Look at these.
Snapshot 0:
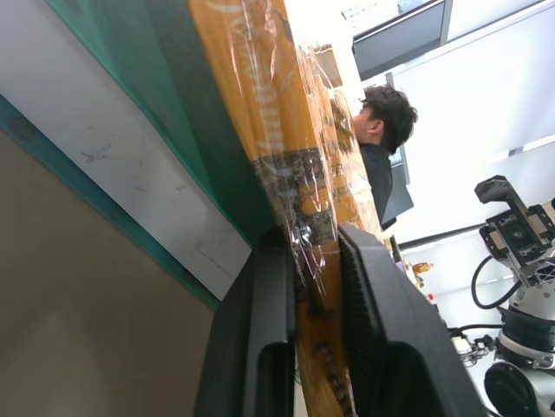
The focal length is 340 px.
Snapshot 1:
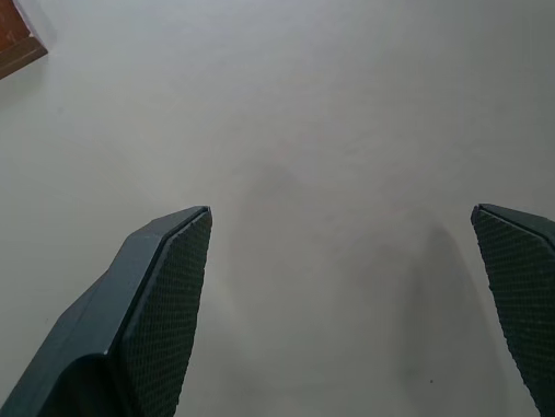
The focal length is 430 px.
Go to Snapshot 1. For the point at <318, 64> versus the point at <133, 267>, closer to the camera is the point at <133, 267>.
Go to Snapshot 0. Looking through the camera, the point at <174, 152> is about eighty-six millimetres away.
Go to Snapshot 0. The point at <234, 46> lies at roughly seventy-five millimetres from the camera.
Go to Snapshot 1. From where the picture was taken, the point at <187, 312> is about eighty-four millimetres away.
